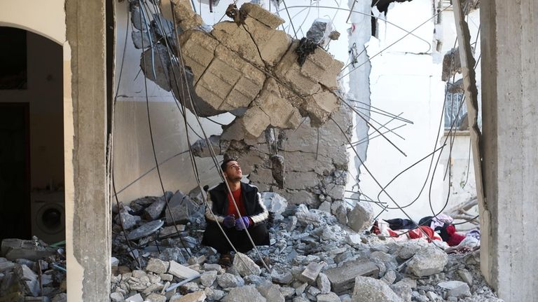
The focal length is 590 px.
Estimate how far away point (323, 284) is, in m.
4.797
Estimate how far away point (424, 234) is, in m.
7.838
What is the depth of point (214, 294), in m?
4.754
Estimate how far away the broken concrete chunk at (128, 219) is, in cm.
735.9
